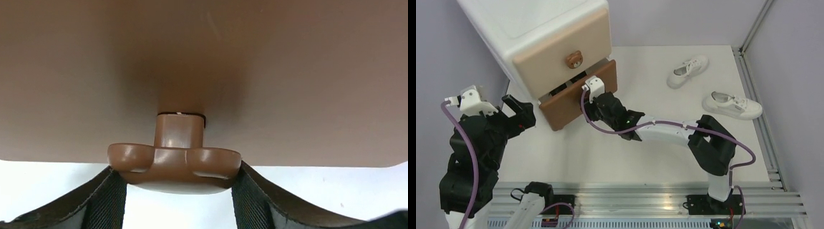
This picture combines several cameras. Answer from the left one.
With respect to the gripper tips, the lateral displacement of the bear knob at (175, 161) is 1 mm left.
